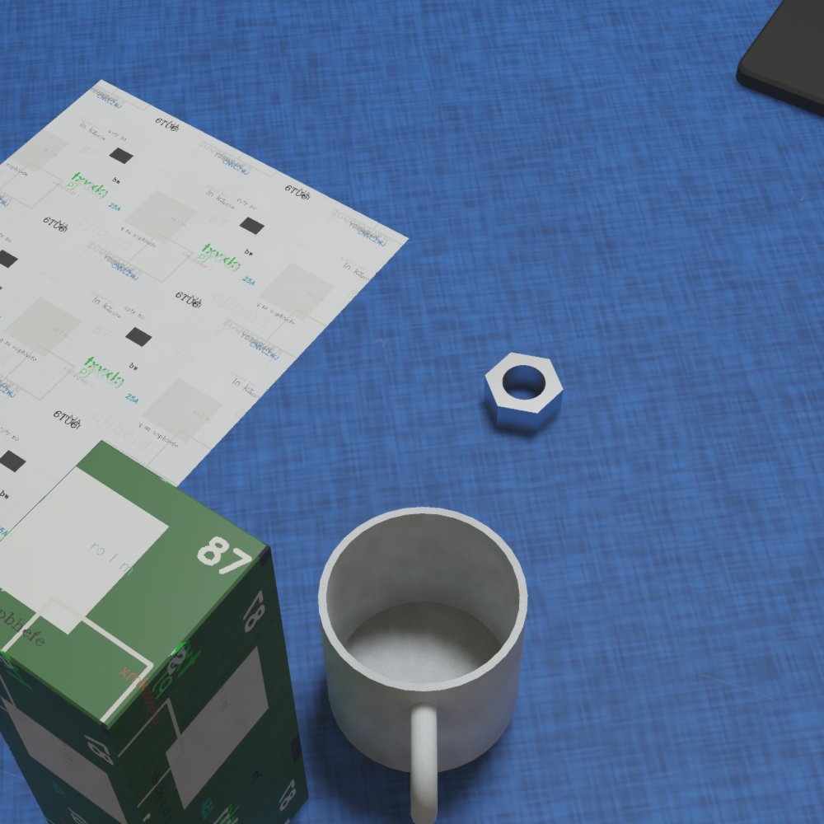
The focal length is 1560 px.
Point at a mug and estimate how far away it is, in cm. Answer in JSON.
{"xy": [423, 629], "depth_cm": 66.4}
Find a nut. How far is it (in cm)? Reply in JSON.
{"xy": [525, 376], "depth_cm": 73.8}
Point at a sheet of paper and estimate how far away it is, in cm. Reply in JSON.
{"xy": [154, 290], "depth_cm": 78.1}
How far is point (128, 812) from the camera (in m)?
0.49
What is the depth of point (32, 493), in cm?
71.0
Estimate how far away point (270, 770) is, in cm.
56.8
